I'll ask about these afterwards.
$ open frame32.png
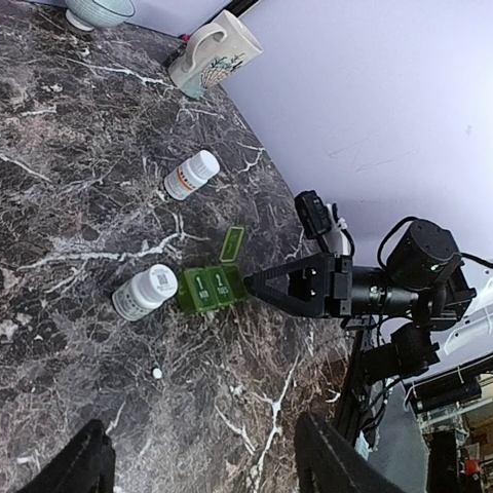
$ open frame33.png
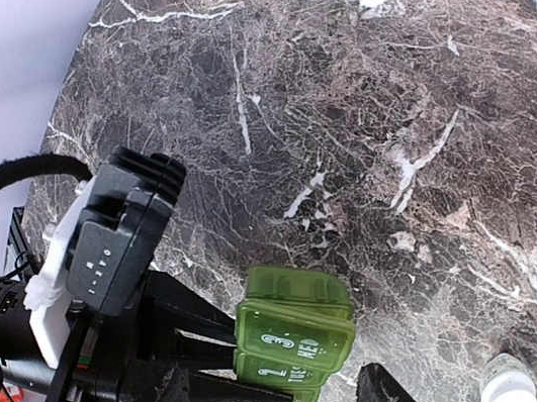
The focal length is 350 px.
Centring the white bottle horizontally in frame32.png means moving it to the right.
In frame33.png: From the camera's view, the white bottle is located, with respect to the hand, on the right.
